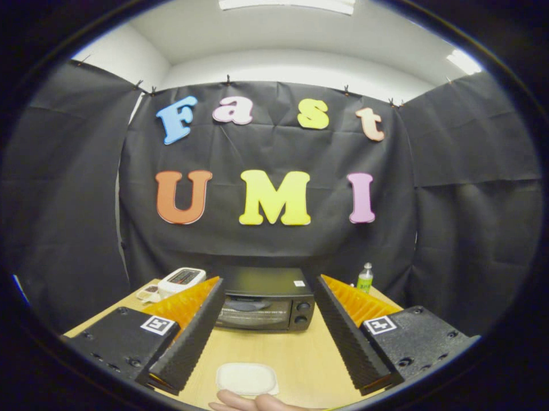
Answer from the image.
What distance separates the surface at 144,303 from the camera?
Close to 45.5 centimeters.
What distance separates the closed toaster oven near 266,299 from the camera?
Close to 43.7 centimeters.
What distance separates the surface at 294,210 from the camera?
Close to 92.6 centimeters.
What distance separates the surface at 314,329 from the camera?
Close to 45.8 centimeters.
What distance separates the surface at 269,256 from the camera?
Close to 87.4 centimeters.
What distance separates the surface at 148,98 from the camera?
Close to 86.1 centimeters.
